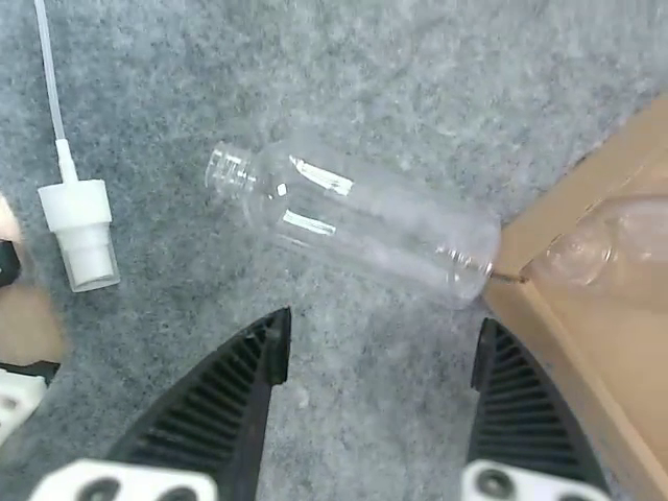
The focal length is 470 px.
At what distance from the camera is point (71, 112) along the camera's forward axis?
0.627 ft

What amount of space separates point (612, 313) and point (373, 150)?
0.136 meters

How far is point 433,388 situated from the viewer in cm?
21.7

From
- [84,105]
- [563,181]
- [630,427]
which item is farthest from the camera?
[563,181]

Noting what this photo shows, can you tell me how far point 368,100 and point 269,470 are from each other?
16.8 cm

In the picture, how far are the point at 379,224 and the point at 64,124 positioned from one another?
0.136m

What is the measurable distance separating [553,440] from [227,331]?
0.485 ft

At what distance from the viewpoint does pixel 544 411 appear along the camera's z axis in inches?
3.67

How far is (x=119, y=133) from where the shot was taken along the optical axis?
0.194 meters

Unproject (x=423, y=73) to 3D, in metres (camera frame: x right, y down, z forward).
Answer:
(0.034, -0.078, 0.206)

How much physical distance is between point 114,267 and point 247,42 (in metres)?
0.107

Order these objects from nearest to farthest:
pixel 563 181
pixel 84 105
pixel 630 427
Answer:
1. pixel 630 427
2. pixel 84 105
3. pixel 563 181

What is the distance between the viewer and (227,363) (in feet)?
0.351

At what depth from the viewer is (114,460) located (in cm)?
7.9

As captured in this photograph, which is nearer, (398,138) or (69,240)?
(69,240)

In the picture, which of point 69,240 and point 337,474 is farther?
point 337,474

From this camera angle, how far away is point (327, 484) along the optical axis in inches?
8.38

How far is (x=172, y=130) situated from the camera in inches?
7.72

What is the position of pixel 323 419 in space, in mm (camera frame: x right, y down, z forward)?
(-10, 75, 211)

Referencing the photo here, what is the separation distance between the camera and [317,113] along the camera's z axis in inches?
7.93

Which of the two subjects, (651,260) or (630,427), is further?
(651,260)

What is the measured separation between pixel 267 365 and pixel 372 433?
0.118 m

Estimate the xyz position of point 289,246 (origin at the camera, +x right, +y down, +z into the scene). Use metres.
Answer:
(-0.024, -0.002, 0.204)
